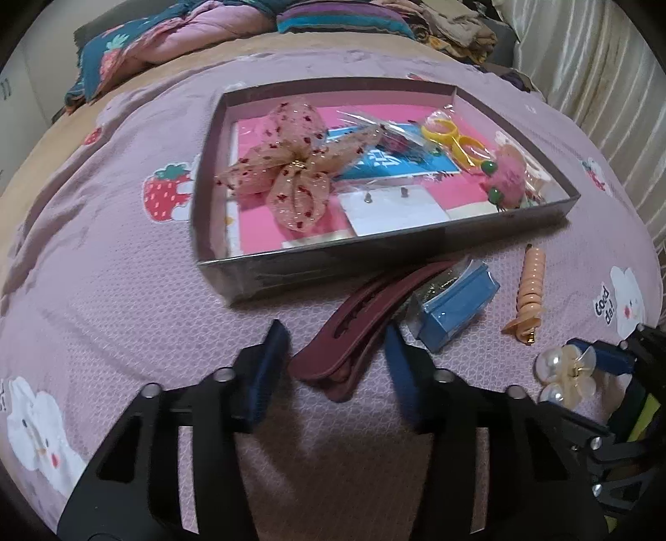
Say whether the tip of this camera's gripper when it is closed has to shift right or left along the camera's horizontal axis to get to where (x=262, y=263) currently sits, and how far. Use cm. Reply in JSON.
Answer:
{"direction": "left", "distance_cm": 2.9}

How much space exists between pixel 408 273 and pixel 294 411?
0.291ft

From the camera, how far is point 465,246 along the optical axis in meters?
0.14

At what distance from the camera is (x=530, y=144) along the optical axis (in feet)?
0.62

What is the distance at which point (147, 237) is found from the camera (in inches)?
5.96

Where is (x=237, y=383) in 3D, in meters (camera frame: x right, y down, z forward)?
(-0.032, 0.039, 0.074)

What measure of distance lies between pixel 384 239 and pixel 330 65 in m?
0.42

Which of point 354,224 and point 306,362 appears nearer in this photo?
point 306,362

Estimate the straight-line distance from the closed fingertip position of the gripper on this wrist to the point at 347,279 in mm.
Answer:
29

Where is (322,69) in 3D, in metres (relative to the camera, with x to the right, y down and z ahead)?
(-0.017, -0.325, 0.334)

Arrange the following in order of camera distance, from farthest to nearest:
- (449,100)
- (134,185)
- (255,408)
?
(449,100) > (134,185) > (255,408)

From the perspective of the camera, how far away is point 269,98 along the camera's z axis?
0.756 feet

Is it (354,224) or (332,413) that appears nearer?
(332,413)

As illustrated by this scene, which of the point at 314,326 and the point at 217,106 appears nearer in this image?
the point at 314,326

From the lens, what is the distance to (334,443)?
0.315ft

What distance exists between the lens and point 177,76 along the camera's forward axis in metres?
0.33

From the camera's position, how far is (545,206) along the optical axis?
133 millimetres

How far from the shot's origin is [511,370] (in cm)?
11.3

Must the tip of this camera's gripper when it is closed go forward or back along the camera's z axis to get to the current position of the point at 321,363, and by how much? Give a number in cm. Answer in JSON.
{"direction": "back", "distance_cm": 2.8}

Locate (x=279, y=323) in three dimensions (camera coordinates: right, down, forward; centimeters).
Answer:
(-2.5, 2.7, 11.6)

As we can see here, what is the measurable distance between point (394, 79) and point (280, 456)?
0.36 metres

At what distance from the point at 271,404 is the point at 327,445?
1.28 inches

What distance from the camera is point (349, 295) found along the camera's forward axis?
0.13m

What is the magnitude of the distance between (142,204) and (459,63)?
855mm

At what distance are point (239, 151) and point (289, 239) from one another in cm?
11.8

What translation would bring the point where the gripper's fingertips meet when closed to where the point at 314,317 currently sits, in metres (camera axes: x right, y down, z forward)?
(-0.009, -0.009, -0.003)

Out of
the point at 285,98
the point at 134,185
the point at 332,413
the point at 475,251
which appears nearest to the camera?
the point at 332,413
